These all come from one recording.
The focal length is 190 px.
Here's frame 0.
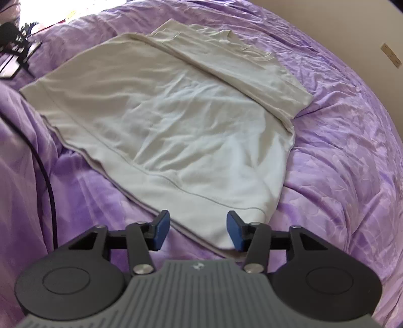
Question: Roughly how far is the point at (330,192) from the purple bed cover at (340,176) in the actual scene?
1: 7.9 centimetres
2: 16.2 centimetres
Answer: 1

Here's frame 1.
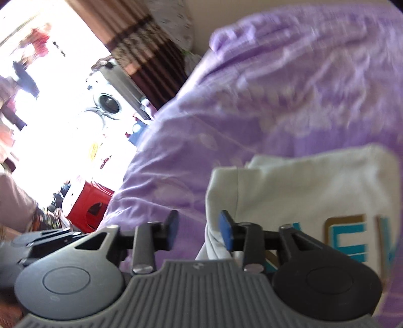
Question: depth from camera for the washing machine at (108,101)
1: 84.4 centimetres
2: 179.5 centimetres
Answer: 2

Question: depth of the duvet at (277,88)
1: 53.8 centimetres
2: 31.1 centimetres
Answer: 2

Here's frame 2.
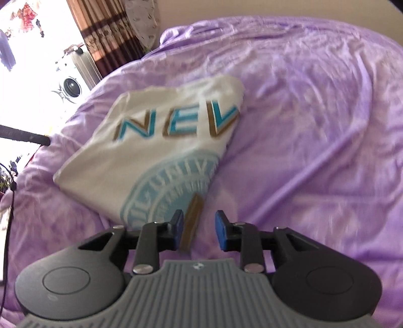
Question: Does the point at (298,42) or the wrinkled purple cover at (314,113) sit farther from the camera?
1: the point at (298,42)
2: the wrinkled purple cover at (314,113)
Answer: 1

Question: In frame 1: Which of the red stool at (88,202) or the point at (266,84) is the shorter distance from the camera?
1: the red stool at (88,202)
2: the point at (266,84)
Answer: 2

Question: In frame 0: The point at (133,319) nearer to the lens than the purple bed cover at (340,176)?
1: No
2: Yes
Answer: 2

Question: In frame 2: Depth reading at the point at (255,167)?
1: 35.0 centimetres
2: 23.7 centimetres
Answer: 2

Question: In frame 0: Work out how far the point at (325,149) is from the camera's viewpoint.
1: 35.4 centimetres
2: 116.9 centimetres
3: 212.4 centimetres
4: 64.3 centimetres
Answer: 1

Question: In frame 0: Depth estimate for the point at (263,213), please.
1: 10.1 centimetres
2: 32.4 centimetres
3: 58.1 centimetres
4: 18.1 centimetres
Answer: 4

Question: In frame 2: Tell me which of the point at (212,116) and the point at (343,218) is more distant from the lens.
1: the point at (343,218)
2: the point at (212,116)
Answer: 2

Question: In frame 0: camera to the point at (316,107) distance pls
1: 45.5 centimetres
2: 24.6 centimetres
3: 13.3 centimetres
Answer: 1

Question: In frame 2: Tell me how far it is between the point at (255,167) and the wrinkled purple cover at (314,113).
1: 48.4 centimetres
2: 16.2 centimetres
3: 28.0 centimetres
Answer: 2

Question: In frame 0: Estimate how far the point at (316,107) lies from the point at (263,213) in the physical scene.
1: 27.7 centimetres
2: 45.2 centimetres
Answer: 2

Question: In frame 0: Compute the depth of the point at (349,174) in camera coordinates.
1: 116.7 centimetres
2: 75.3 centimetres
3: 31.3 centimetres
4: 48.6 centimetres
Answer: 3

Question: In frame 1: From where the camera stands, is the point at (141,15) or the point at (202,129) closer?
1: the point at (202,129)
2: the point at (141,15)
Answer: 1

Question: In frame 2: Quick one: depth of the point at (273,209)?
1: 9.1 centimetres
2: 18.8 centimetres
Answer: 2

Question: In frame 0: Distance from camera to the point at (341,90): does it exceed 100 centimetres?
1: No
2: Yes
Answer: 1

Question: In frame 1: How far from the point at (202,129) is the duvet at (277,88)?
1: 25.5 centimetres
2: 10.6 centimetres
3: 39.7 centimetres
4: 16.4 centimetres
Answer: 4

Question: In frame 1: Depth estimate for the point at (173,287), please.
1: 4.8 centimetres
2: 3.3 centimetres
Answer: 1

